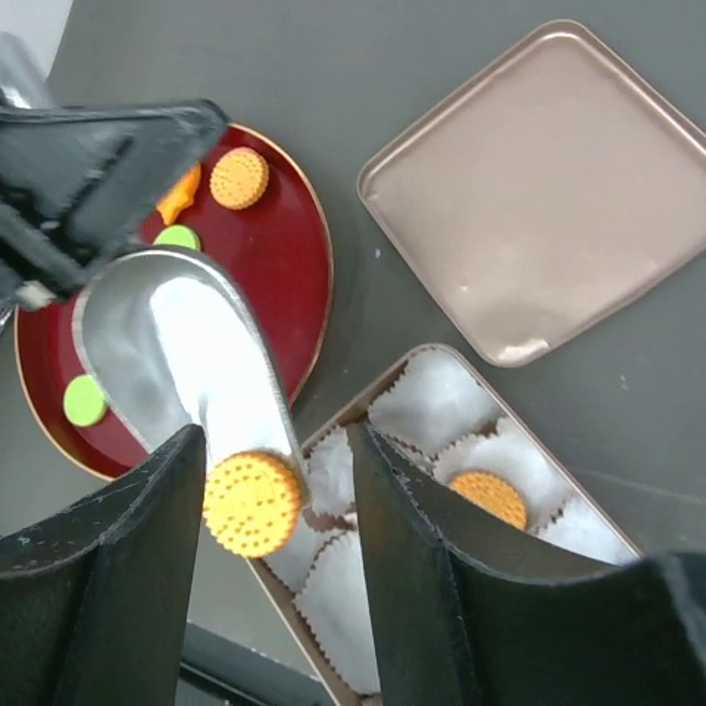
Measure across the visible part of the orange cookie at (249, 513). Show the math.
Real span ≈ 4.7 cm
Endpoints: (243, 555), (260, 453)
Span in the image = √((260 − 243)² + (555 − 453)²) = 103 px
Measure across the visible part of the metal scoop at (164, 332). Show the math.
Real span ≈ 10.3 cm
Endpoints: (130, 255), (221, 459)
Span in the image = √((221 − 130)² + (459 − 255)²) = 223 px
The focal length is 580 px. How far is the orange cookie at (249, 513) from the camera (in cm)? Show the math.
Distance = focal length × real span ÷ span in the image = 580 × 4.7 ÷ 103 = 26.5 cm
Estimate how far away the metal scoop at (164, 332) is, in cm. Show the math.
Distance = focal length × real span ÷ span in the image = 580 × 10.3 ÷ 223 = 26.8 cm
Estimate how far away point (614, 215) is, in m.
0.37
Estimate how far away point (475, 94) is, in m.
0.41
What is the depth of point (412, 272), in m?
0.41
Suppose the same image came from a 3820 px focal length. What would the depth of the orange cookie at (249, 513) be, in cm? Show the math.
Distance = focal length × real span ÷ span in the image = 3820 × 4.7 ÷ 103 = 174.3 cm
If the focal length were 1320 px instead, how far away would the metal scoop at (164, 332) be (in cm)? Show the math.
Distance = focal length × real span ÷ span in the image = 1320 × 10.3 ÷ 223 = 61.0 cm
